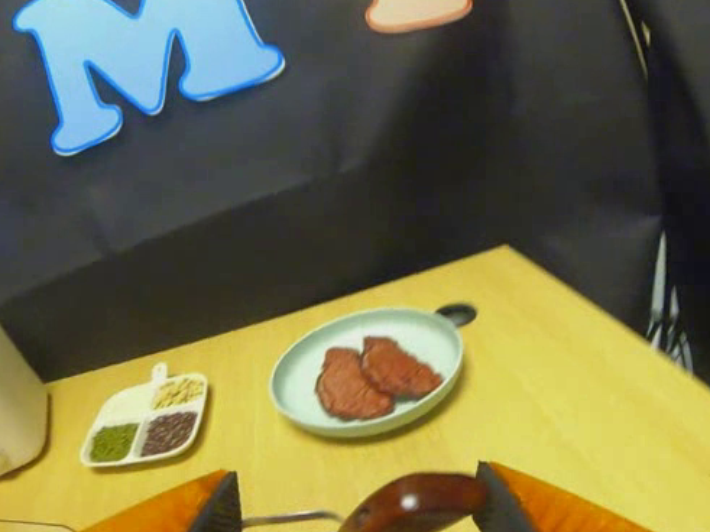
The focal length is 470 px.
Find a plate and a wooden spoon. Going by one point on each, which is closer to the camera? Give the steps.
Plate: at (427, 336), depth ≈ 50.7 cm
Wooden spoon: at (421, 502), depth ≈ 11.5 cm
Depths: 11.5 < 50.7
Answer: wooden spoon
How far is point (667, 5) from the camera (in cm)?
41.0
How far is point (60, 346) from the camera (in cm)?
65.7
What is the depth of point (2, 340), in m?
0.555
